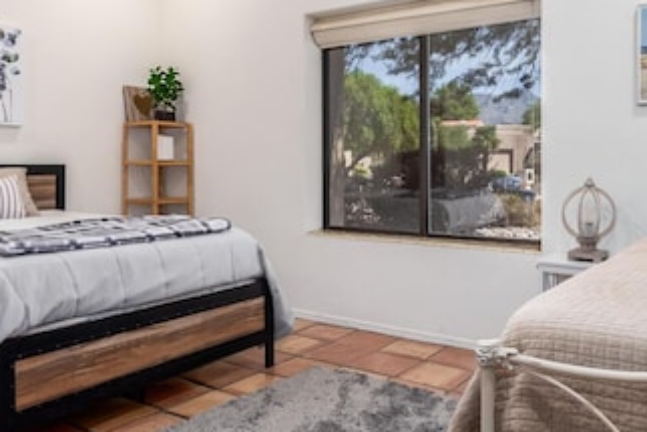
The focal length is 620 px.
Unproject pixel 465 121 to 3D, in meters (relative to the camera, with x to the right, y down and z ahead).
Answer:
(0.83, -0.56, 3.61)

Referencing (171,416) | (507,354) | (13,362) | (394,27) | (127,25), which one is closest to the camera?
(507,354)

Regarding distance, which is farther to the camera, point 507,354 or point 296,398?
point 296,398

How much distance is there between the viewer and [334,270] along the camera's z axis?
395 cm

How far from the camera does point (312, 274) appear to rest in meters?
4.05

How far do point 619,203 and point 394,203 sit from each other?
1.39m

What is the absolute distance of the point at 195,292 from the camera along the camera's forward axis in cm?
279

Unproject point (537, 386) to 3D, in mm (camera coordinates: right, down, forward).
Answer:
(364, 286, 1081)

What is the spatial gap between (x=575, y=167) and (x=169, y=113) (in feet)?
9.25

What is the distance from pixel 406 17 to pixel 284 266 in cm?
178

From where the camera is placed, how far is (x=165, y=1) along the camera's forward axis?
466 cm

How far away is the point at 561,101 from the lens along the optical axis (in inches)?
118

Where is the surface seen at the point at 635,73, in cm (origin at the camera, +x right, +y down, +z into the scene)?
(142, -65, 277)

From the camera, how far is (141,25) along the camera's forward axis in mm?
4563

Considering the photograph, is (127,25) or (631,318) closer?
(631,318)

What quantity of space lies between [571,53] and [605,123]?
378mm

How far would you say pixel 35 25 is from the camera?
394 cm

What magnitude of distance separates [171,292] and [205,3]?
2.53 metres

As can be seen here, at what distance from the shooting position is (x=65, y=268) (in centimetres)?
231

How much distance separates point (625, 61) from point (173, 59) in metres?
3.16

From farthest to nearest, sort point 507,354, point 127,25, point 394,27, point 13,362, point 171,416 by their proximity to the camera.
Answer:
point 127,25, point 394,27, point 171,416, point 13,362, point 507,354

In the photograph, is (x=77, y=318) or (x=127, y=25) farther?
(x=127, y=25)

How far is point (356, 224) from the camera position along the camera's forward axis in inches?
161
